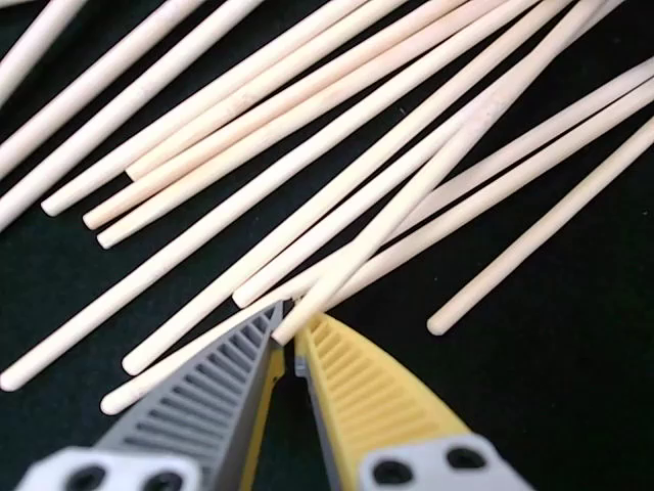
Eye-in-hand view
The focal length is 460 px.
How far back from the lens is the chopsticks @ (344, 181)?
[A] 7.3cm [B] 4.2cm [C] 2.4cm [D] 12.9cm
D
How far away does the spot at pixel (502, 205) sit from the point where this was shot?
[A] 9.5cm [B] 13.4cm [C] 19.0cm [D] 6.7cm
B
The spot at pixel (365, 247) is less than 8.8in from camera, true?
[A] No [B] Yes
B
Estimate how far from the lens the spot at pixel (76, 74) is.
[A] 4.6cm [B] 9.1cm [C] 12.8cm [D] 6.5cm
C
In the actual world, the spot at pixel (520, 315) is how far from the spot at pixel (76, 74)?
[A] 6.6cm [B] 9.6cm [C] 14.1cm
C
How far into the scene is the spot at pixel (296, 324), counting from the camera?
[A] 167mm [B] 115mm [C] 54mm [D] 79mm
B
